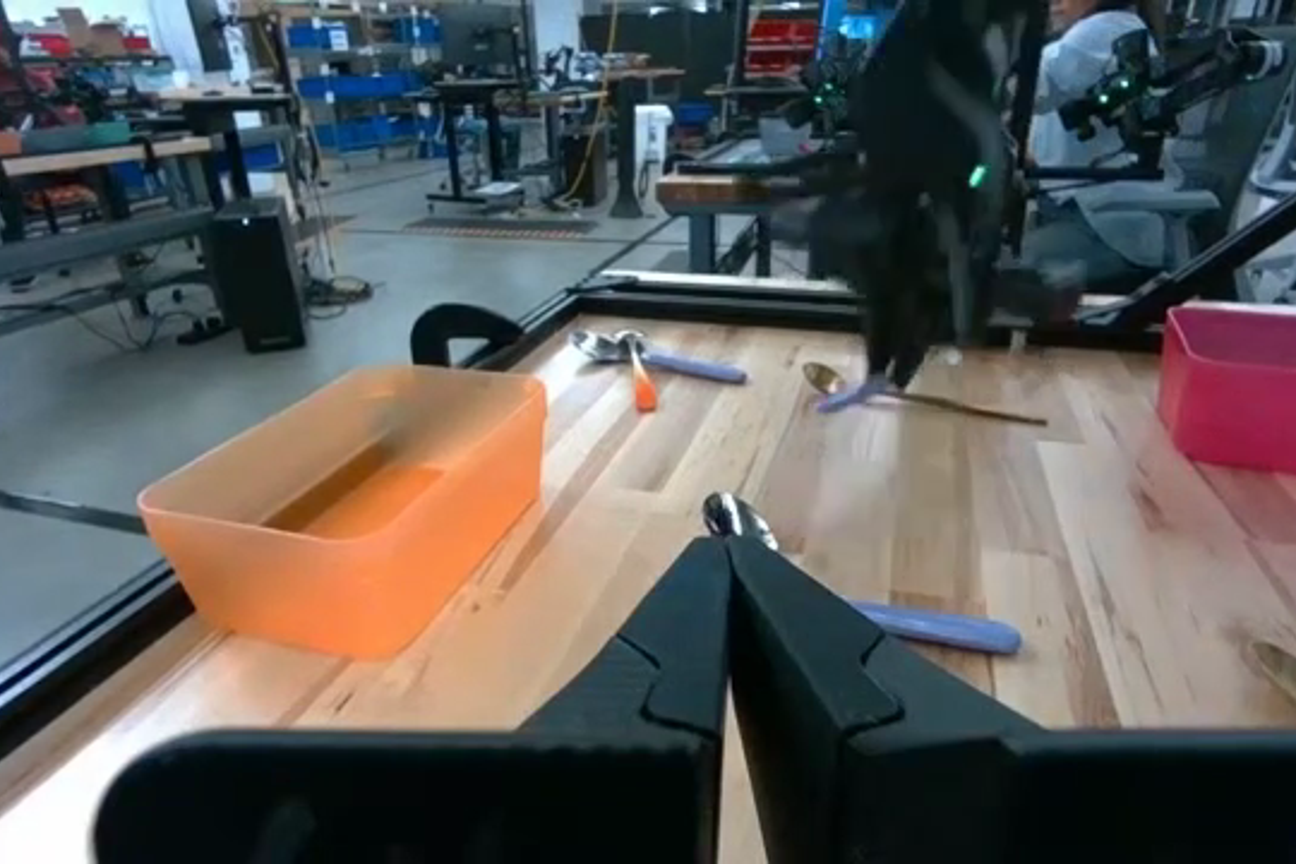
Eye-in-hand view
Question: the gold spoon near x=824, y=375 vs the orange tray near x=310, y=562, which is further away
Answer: the gold spoon

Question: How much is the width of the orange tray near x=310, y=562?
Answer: 191 millimeters

